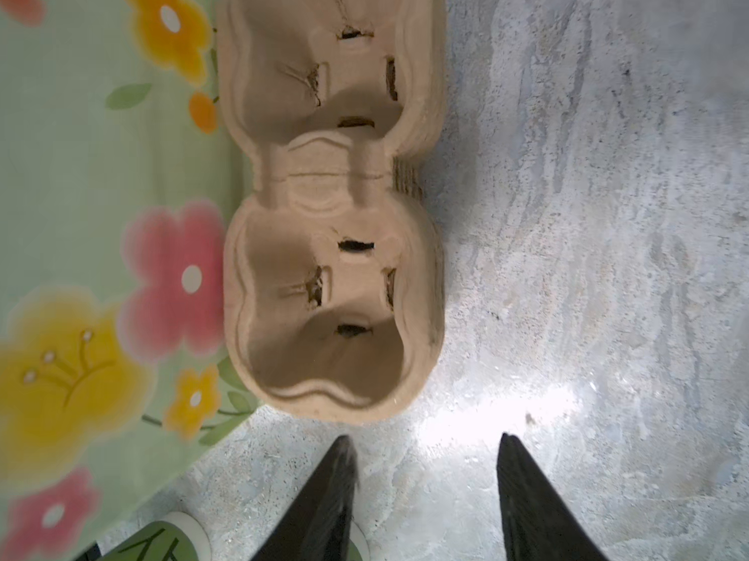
Give the two-axis move, ignoring depth, that centers the gripper on the pulp tray near (336,198). No need to be exact.
38 millimeters left / 42 millimeters up
would 50 millimeters of forward travel leave the gripper short of the pulp tray near (336,198)
Reply YES or NO.
YES
